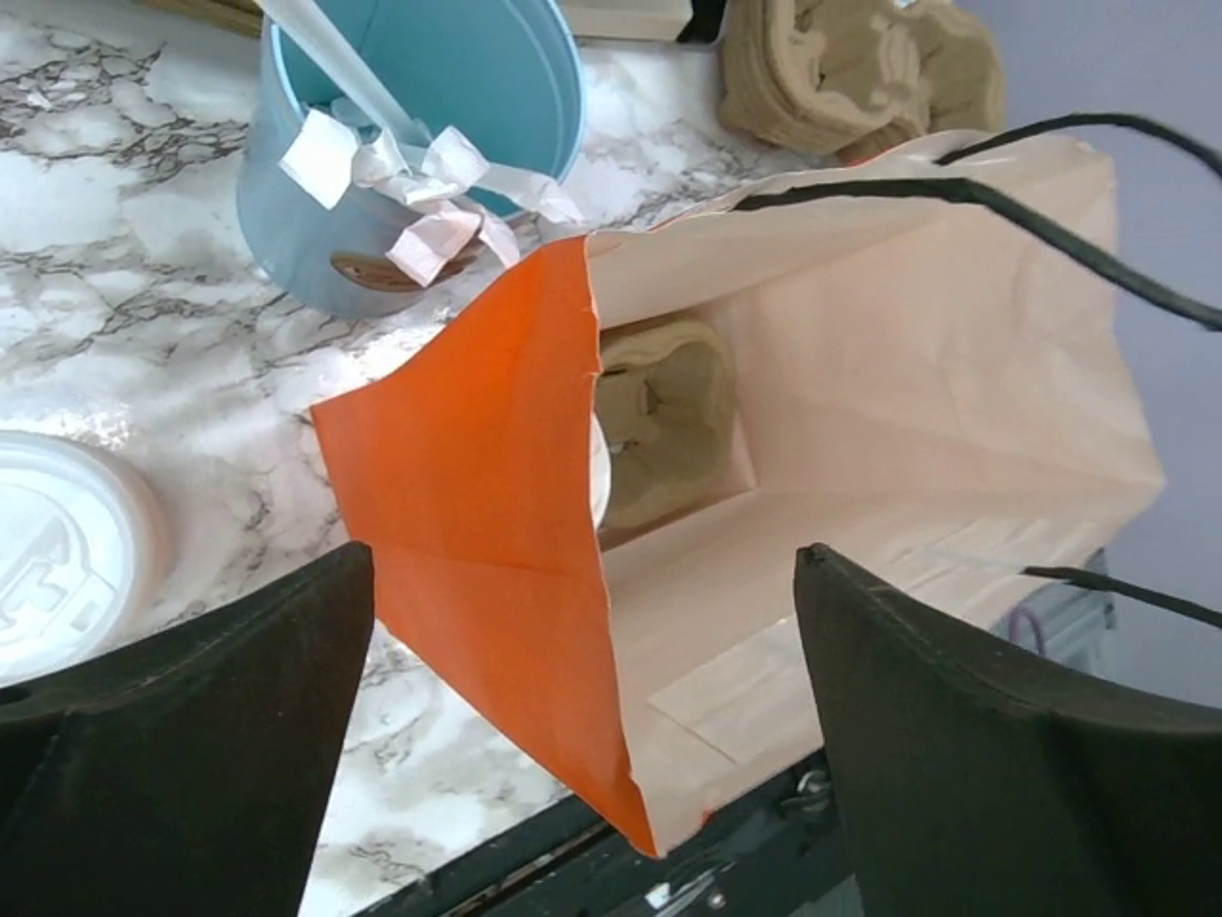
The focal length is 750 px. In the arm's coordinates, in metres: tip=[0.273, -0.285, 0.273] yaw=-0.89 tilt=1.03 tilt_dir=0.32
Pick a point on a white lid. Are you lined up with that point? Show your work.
White lid: at (83, 533)
Spot straight below the gripper: (498, 551)
Gap right in the image ~ -0.102 m
Gap up in the image ~ 0.001 m
Image right, in the arm's axes = (cos(yaw), sin(yaw)) = (cos(-0.89), sin(-0.89)) = (0.629, -0.777)
Image up, in the arm's axes = (-sin(yaw), cos(yaw)) = (0.777, 0.629)
Move = gap right * image right + gap up * image up = -0.102 * (0.629, -0.777) + 0.001 * (0.777, 0.629) = (-0.063, 0.080) m
New position = tip + move = (0.273, -0.285) + (-0.063, 0.080) = (0.210, -0.205) m
Distance to move = sqrt((-0.063)**2 + 0.080**2) = 0.102 m
Lined up (within 0.02 m)? 0.102 >= 0.02, so no
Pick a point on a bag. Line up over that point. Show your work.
Bag: at (940, 421)
Spot straight below the gripper: (498, 551)
Gap right in the image ~ 0.194 m
Gap up in the image ~ 0.046 m
Image right, in the arm's axes = (cos(yaw), sin(yaw)) = (cos(-0.89), sin(-0.89)) = (0.629, -0.777)
Image up, in the arm's axes = (-sin(yaw), cos(yaw)) = (0.777, 0.629)
Move = gap right * image right + gap up * image up = 0.194 * (0.629, -0.777) + 0.046 * (0.777, 0.629) = (0.158, -0.122) m
New position = tip + move = (0.273, -0.285) + (0.158, -0.122) = (0.431, -0.407) m
Distance to move = sqrt(0.158**2 + (-0.122)**2) = 0.200 m
Lined up already (within 0.02 m)? 0.200 >= 0.02, so no
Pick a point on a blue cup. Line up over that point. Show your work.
Blue cup: at (489, 67)
Spot straight below the gripper: (498, 551)
Gap right in the image ~ 0.032 m
Gap up in the image ~ 0.187 m
Image right, in the arm's axes = (cos(yaw), sin(yaw)) = (cos(-0.89), sin(-0.89)) = (0.629, -0.777)
Image up, in the arm's axes = (-sin(yaw), cos(yaw)) = (0.777, 0.629)
Move = gap right * image right + gap up * image up = 0.032 * (0.629, -0.777) + 0.187 * (0.777, 0.629) = (0.165, 0.093) m
New position = tip + move = (0.273, -0.285) + (0.165, 0.093) = (0.438, -0.192) m
Distance to move = sqrt(0.165**2 + 0.093**2) = 0.189 m
Lined up already (within 0.02 m)? 0.189 >= 0.02, so no
